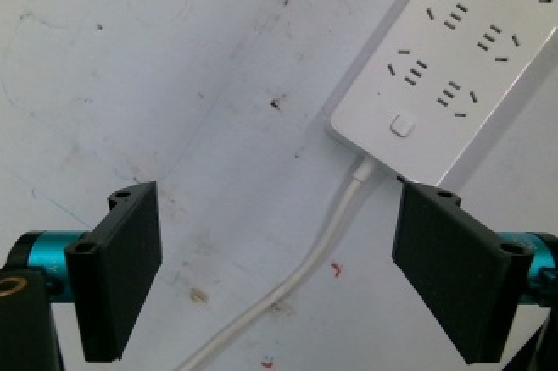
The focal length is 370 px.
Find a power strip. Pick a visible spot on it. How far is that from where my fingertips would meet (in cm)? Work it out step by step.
Where the fingertips would meet: pixel (278, 209), depth ≈ 11.2 cm
Power strip: pixel (458, 48), depth ≈ 23.6 cm
Forward = object depth - fingertip depth = 23.6 - 11.2 = 12.4 cm
Right of the fingertips ≈ 12.7 cm
Down from the fingertips ≈ -10.2 cm
Total distance = √(forward² + right² + down²) = √(12.4² + 12.7² + (-10.2)²) = 20.5 cm
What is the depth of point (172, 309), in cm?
30.3
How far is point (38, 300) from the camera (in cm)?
6.5
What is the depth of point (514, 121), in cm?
26.0
